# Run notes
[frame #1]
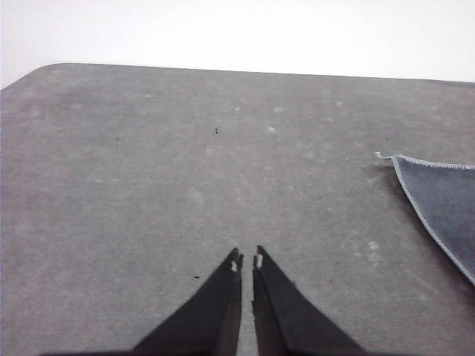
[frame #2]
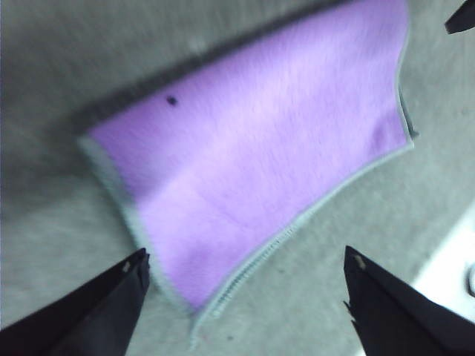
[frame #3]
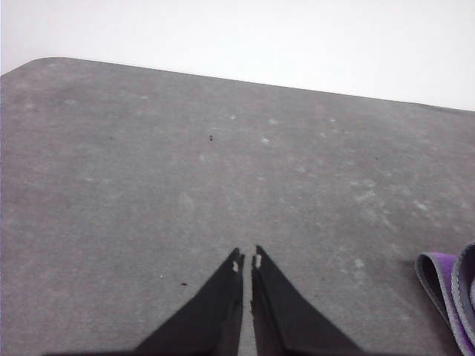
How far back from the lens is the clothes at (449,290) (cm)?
25.8 centimetres

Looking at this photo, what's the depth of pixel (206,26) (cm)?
64.7 centimetres

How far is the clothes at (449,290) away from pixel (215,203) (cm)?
21.4 centimetres

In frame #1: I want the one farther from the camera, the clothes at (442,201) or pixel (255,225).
The clothes at (442,201)

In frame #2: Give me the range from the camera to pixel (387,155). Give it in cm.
30.0 centimetres

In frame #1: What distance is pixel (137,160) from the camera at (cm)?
38.7 centimetres

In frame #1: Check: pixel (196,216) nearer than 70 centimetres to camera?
Yes

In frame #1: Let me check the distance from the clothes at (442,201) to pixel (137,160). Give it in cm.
33.4 centimetres

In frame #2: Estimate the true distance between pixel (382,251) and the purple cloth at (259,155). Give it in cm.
19.2 centimetres

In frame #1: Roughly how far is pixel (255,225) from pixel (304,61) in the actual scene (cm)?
48.9 centimetres

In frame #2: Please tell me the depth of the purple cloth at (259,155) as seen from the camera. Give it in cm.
20.3 centimetres

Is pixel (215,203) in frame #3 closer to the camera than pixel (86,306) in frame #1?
No

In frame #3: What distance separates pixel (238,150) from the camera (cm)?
45.0 centimetres

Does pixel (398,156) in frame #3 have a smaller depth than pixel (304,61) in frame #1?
Yes

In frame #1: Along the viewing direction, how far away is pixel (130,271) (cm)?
25.5 centimetres

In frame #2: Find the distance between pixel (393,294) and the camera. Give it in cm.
9.1 centimetres

